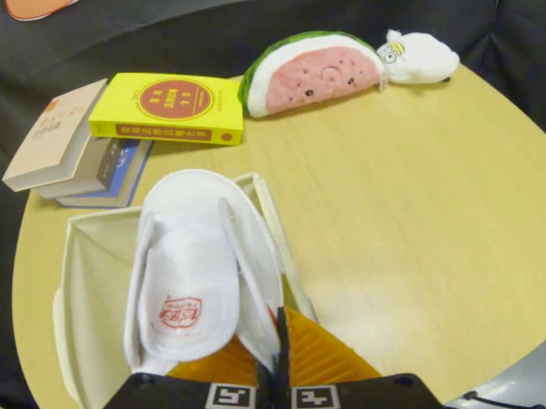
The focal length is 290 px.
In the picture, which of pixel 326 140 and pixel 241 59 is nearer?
pixel 326 140

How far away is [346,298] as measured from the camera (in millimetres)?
308

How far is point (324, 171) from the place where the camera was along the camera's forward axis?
1.407ft

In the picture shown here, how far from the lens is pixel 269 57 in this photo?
1.418 ft

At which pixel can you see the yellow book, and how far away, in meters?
[168, 109], 0.435 meters

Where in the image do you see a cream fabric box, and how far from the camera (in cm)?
(88, 276), 23.9 cm

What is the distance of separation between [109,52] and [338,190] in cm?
66.1

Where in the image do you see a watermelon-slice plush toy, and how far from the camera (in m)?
[312, 75], 0.445 m

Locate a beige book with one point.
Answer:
(55, 136)

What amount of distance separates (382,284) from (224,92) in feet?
1.503

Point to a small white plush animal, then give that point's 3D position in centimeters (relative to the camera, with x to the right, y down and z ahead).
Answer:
[419,59], at (30.1, -34.0, 46.1)

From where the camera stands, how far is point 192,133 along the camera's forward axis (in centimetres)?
44.5

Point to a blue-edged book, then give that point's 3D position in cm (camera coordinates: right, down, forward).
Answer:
[117,180], at (-25.8, -4.2, 42.3)

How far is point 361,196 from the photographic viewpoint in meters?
0.390

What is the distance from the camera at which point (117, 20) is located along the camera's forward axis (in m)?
0.462

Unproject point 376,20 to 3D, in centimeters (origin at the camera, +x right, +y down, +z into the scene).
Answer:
(29.7, -60.6, 62.4)

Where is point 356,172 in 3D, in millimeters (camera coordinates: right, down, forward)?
(126, -54, 419)

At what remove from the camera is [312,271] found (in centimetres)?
33.4

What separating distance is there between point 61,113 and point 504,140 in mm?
902

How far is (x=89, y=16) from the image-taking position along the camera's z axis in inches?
16.57

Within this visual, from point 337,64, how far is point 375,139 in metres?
0.170

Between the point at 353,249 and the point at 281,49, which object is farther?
the point at 281,49

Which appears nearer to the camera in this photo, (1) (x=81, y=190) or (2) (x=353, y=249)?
(2) (x=353, y=249)
